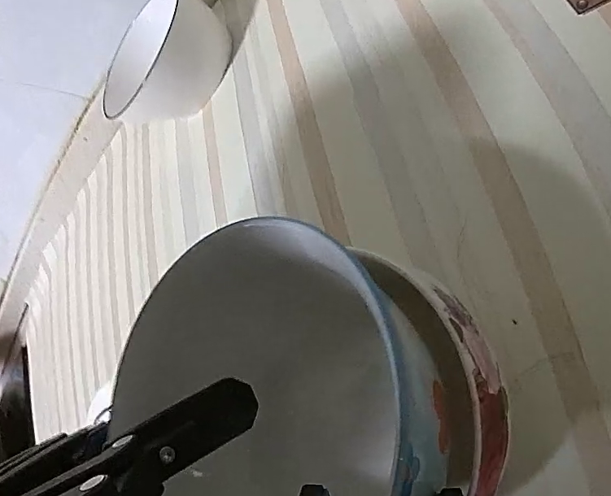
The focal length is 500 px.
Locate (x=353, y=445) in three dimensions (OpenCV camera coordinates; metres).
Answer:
(0.015, 0.062, 0.151)

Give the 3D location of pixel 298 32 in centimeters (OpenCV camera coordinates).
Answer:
(-0.8, -13.5, 29.4)

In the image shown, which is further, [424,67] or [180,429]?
[424,67]

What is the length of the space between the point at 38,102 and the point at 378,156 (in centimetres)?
37.9

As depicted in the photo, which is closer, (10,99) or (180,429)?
(180,429)

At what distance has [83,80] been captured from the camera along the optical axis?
0.435 metres

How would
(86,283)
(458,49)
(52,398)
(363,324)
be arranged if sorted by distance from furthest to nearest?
1. (52,398)
2. (86,283)
3. (458,49)
4. (363,324)

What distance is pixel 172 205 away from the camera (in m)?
0.364

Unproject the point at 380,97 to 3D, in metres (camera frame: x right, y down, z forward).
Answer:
(0.033, -0.073, 0.232)

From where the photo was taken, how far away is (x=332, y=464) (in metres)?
0.152

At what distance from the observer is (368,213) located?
8.77 inches

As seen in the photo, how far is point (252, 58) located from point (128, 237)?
186 millimetres

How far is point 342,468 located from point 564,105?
5.97 inches

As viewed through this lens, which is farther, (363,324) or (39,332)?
(39,332)

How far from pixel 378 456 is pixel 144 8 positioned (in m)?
0.367

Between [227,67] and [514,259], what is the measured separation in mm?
260

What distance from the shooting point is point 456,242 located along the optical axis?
0.614 feet

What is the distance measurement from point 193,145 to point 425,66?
0.194 metres

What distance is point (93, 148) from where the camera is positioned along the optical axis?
1.648 feet

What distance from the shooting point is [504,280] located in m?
0.169

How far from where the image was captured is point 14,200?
53.9cm

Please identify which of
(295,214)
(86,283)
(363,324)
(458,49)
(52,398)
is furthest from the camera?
(52,398)

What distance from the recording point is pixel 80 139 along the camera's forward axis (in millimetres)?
485
